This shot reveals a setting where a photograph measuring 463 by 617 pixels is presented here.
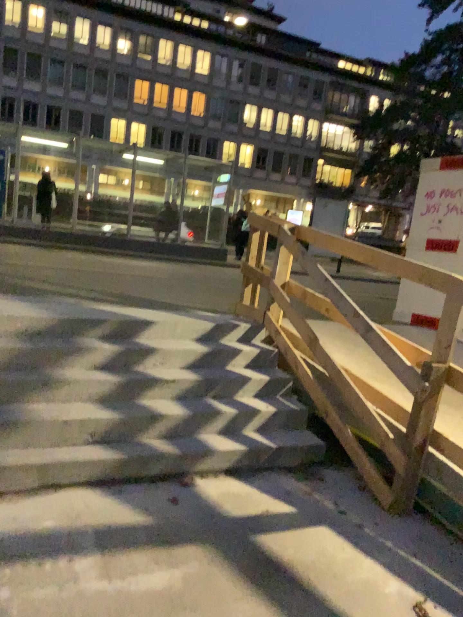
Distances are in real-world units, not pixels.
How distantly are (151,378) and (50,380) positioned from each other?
749 mm

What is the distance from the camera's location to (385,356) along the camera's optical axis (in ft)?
10.8

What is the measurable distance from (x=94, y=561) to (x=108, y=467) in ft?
2.40

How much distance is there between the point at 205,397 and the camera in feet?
13.0

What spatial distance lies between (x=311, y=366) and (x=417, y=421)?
1274mm

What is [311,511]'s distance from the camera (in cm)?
322

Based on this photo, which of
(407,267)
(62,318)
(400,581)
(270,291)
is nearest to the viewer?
(400,581)

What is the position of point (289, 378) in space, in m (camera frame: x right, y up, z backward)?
(0.52, -0.67, -4.48)

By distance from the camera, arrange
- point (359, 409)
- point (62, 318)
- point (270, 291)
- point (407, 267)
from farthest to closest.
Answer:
point (270, 291)
point (62, 318)
point (359, 409)
point (407, 267)

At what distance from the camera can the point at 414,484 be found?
3236 millimetres

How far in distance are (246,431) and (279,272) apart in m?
1.59

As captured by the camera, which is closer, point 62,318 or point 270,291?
point 62,318

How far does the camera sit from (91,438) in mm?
3342

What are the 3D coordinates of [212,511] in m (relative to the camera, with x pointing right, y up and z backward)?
(-0.11, -1.26, -3.08)

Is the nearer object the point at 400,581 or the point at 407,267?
the point at 400,581

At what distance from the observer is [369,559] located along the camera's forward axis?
277 centimetres

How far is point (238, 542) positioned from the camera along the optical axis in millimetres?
2818

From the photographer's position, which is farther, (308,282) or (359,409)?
(308,282)

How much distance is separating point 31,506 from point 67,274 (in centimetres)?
236

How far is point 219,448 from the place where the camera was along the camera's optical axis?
3578mm

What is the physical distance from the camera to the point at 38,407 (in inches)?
135

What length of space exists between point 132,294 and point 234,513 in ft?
7.81

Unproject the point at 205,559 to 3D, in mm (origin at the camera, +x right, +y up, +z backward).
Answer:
(-132, -1326, -2629)
